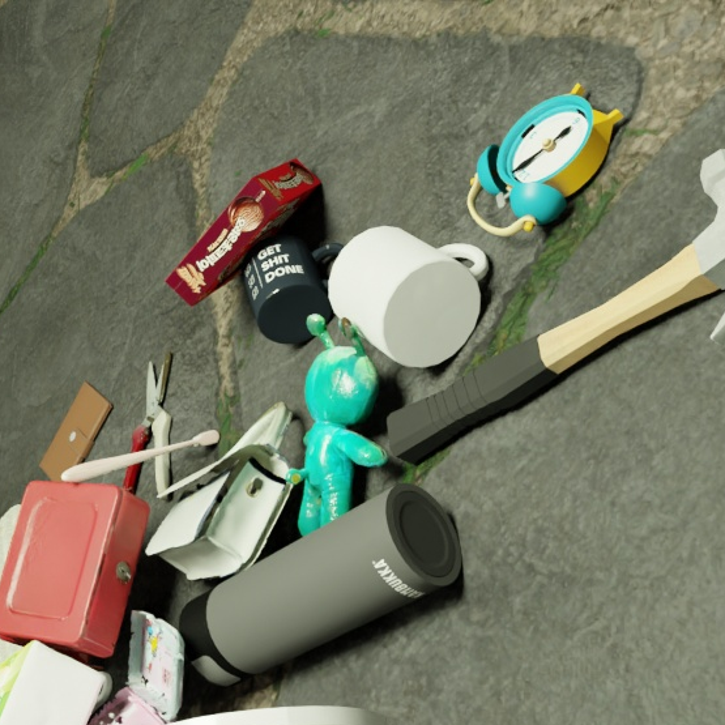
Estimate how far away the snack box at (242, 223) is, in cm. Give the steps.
Edge pixels: (303, 163), (178, 295)
Physical size ~ 17.9 cm
Size in the image = sqrt((303 - 178)**2 + (295 - 163)**2) = 182 px
Focal length ~ 1200 px
Depth = focal length * physical size / size in the image = 1200 * 17.9 / 182 = 118.0 cm
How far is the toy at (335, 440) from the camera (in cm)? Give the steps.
Edge pixels: (321, 315), (304, 536)
Physical size ~ 18.4 cm
Size in the image = sqrt((321 - 304)**2 + (536 - 315)**2) = 222 px
Depth = focal length * physical size / size in the image = 1200 * 18.4 / 222 = 99.5 cm
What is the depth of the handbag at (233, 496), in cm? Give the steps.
Edge pixels: (283, 404), (146, 554)
Physical size ~ 18.3 cm
Size in the image = sqrt((283 - 146)**2 + (554 - 404)**2) = 203 px
Depth = focal length * physical size / size in the image = 1200 * 18.3 / 203 = 108.2 cm
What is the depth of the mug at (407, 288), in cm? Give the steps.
Edge pixels: (327, 296), (482, 296)
Physical size ~ 12.6 cm
Size in the image = 482 - 327 = 155 px
Depth = focal length * physical size / size in the image = 1200 * 12.6 / 155 = 97.5 cm
